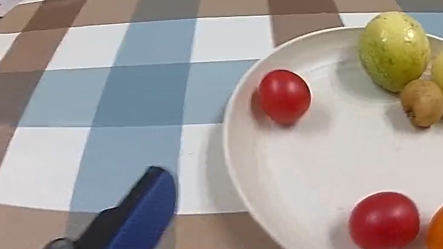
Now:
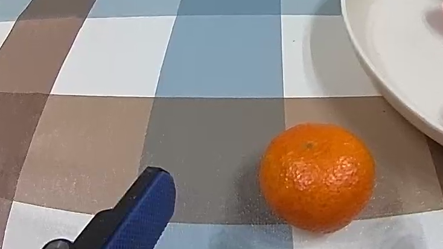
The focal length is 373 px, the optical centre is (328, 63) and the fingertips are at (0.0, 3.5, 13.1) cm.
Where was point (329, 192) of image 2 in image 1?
out of view
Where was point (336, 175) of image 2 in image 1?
out of view
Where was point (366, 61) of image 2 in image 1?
[237, 188]
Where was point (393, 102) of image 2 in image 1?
[262, 230]
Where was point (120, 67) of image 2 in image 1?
[42, 179]
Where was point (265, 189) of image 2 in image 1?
out of view
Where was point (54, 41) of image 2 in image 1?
out of view
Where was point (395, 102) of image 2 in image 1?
[263, 230]
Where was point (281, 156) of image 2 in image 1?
out of view
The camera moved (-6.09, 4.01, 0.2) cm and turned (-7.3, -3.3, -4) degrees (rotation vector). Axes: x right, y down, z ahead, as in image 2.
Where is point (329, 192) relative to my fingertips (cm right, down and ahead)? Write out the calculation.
Match in image 1: out of view, so can't triangulate
Estimated depth: about 13.9 cm
Right of the camera: about 0.0 cm
Down from the camera: about 5.0 cm
Offset = (right, down, depth) - fingertips = (0.0, 5.0, 13.9) - (0.0, 3.5, 13.1) = (0.0, 1.5, 0.8) cm
Between the fingers? maybe
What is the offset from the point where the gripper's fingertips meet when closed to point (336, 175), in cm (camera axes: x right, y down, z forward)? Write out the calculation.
Match in image 1: out of view, so can't triangulate
Estimated depth: about 14.2 cm
Right of the camera = (x - centre x) * depth / focal length = (336 - 328) * 14.2 / 373 = 0.3 cm
Down from the camera = (y - centre y) * depth / focal length = (175 - 63) * 14.2 / 373 = 4.3 cm
Offset = (right, down, depth) - fingertips = (0.3, 4.3, 14.2) - (0.0, 3.5, 13.1) = (0.3, 0.8, 1.1) cm
Between the fingers? maybe
